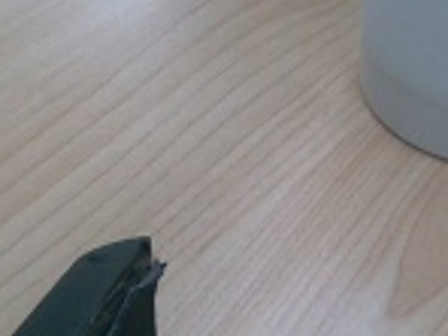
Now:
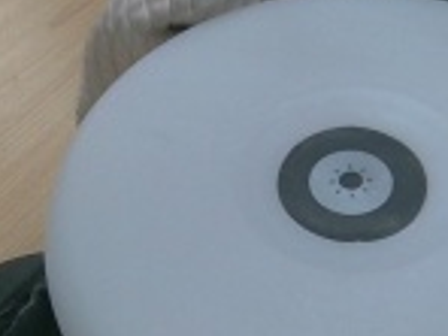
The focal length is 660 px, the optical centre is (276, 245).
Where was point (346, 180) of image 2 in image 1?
out of view
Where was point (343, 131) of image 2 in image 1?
out of view
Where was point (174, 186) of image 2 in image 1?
out of view
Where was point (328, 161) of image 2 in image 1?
out of view
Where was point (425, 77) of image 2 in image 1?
out of view
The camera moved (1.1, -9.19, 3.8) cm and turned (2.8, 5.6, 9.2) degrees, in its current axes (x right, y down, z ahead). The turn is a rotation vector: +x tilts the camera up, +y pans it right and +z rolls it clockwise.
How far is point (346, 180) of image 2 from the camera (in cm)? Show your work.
Same point in image 1: out of view, so can't triangulate
Estimated depth ≈ 7.5 cm
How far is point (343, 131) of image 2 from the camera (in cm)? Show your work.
Same point in image 1: out of view, so can't triangulate
Estimated depth ≈ 7.8 cm
